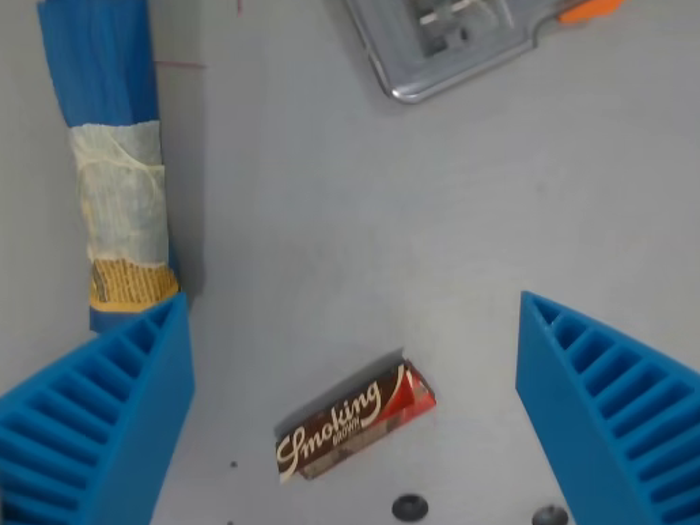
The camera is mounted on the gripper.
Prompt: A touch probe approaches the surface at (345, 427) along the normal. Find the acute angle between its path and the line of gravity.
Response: About 70°.

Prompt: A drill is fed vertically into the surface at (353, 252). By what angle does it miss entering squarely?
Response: About 0°.

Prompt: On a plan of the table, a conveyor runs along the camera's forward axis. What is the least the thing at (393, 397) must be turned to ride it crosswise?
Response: About 36°.

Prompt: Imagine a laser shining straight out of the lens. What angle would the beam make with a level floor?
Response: About 68°.

